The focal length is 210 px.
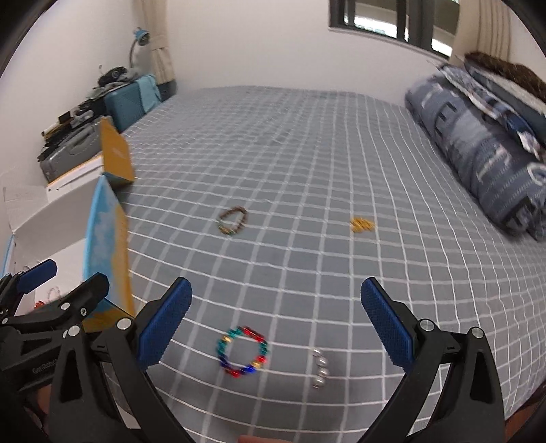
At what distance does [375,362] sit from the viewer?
0.651 ft

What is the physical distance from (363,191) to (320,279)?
261 millimetres

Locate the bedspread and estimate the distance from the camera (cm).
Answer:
(307, 153), 57.4 cm

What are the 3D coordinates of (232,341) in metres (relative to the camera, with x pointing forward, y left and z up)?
(0.225, 0.057, -0.148)

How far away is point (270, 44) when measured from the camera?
0.826m

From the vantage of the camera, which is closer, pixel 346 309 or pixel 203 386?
pixel 203 386

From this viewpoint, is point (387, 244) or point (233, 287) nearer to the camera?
point (233, 287)

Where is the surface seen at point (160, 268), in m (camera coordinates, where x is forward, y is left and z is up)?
(0.292, 0.189, -0.075)

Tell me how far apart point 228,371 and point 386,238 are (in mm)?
324

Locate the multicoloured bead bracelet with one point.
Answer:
(243, 351)

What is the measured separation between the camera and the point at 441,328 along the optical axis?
0.698ft

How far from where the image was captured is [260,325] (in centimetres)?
24.0

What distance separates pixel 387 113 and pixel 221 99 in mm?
835

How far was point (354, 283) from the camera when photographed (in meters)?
0.281

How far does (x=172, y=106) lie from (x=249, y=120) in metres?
0.534

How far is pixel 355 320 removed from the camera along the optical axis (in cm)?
24.2

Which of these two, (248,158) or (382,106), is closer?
(248,158)

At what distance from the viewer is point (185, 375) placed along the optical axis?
0.602 feet

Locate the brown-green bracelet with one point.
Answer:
[234, 220]

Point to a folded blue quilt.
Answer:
(485, 143)

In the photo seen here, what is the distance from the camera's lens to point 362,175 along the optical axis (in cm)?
50.3
